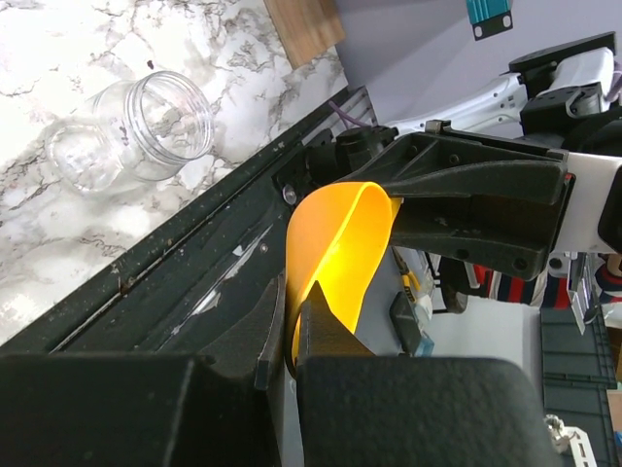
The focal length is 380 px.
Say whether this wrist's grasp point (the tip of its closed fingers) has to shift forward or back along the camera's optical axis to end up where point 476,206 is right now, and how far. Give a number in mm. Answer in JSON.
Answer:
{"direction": "forward", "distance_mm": 89}

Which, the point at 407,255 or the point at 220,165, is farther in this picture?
the point at 407,255

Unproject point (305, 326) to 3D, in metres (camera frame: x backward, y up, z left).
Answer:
(-0.095, -0.022, 0.002)

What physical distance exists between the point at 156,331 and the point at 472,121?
0.472 metres

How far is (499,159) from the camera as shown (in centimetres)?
21.3

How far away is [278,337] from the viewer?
0.089 m

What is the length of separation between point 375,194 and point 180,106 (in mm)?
153

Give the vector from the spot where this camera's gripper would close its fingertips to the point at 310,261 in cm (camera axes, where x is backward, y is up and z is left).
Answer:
(1.3, 1.1, -0.5)

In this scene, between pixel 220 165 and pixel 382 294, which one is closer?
pixel 220 165

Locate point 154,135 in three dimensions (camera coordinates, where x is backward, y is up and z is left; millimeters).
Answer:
(-239, 64, 101)

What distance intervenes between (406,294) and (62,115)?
755 millimetres

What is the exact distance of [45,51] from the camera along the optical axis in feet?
1.011

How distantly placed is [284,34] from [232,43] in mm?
124

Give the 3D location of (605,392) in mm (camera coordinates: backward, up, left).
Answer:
(-1995, -816, -1545)

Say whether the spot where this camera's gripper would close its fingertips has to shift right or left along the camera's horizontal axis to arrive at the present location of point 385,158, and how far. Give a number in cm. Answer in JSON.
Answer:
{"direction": "right", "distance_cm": 5.2}

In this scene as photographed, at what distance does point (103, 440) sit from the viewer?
29 millimetres

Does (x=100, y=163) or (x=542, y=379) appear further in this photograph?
(x=542, y=379)

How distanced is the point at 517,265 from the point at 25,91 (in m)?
0.375

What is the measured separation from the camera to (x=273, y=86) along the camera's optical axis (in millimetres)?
565

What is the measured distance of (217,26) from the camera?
47.7 centimetres

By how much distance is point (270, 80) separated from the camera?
0.559m

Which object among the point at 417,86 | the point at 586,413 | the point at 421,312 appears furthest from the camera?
the point at 586,413

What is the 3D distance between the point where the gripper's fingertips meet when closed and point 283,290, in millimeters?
23

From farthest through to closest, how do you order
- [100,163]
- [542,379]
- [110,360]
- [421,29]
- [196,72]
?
[542,379]
[421,29]
[196,72]
[100,163]
[110,360]

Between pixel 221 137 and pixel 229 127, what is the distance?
0.023m

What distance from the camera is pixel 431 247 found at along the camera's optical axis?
0.762 ft

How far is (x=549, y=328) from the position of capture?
96.09 inches
